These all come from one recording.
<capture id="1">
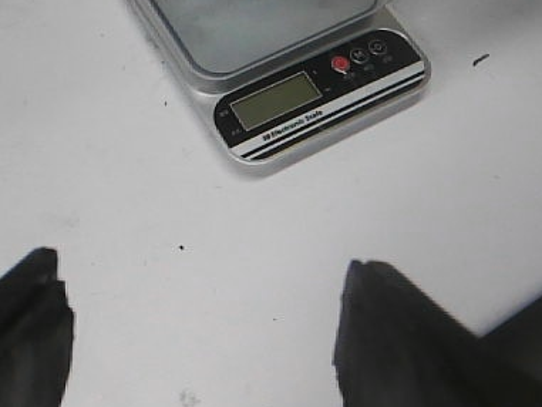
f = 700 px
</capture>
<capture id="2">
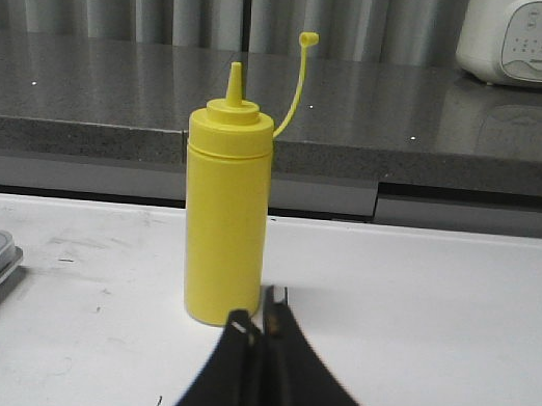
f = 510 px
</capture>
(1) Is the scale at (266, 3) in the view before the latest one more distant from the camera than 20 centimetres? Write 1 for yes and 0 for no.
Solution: 1
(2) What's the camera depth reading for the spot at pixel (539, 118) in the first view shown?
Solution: I'd estimate 46.1 centimetres.
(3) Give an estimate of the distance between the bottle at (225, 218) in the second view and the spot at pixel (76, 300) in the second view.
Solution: Roughly 16.0 centimetres in a straight line.
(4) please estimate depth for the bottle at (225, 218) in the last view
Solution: The camera is 36.0 centimetres from the bottle at (225, 218) in the last view.
